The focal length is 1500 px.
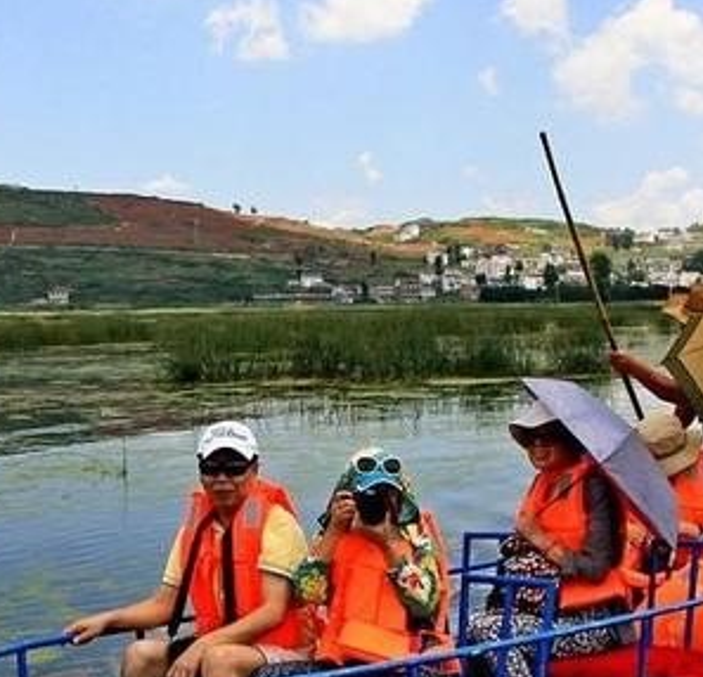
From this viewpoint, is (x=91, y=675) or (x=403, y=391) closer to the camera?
(x=91, y=675)

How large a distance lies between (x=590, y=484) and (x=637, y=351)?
115ft

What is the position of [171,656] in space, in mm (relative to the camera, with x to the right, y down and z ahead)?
(-897, 1588, 7390)

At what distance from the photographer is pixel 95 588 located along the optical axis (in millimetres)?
13130

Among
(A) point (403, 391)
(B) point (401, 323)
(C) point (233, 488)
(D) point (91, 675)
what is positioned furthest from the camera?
(B) point (401, 323)

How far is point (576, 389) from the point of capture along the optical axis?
8035mm

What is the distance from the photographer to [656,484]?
7.95 metres

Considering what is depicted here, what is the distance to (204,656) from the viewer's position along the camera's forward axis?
6.94 meters

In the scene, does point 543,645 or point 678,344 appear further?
point 678,344

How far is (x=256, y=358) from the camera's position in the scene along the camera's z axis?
37.1 meters

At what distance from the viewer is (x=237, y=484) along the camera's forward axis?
7.01 m

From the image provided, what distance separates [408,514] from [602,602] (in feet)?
5.62

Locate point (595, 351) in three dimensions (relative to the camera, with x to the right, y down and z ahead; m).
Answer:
(5.40, 0.30, 33.48)

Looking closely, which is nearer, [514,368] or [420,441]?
[420,441]

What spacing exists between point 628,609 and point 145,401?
2135 cm

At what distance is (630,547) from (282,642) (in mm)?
2588

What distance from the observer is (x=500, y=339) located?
41526 millimetres

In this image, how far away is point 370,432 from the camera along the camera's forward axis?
22820mm

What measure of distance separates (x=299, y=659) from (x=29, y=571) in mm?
7099

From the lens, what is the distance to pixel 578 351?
33372 millimetres

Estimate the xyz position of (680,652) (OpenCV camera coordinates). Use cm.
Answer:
(188, 179, 855)

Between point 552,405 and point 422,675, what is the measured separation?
1537 millimetres

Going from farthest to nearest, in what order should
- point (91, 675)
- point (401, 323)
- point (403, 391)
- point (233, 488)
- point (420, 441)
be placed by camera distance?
point (401, 323) → point (403, 391) → point (420, 441) → point (91, 675) → point (233, 488)
